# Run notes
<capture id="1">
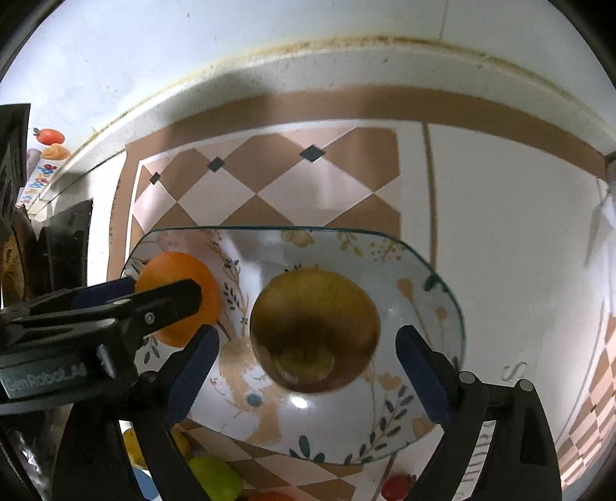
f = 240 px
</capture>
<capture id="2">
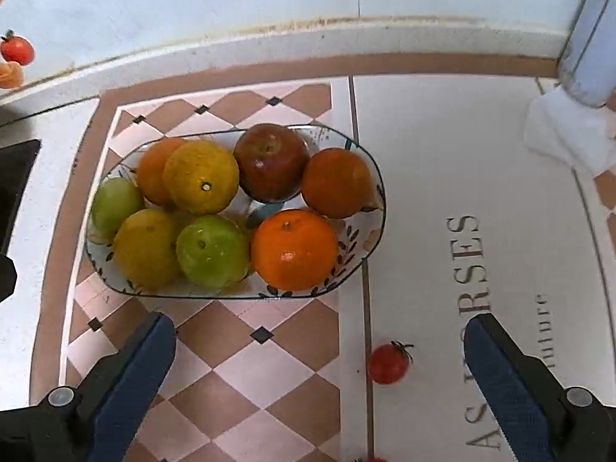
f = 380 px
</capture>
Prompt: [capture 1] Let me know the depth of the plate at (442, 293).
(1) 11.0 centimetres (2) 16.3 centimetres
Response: 1

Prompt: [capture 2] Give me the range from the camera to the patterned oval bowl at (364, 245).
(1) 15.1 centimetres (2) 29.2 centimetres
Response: 2

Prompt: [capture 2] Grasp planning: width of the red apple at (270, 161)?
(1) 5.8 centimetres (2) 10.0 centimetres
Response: 1

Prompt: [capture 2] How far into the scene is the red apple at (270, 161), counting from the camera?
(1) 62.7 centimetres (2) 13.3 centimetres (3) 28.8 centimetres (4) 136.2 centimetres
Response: 3

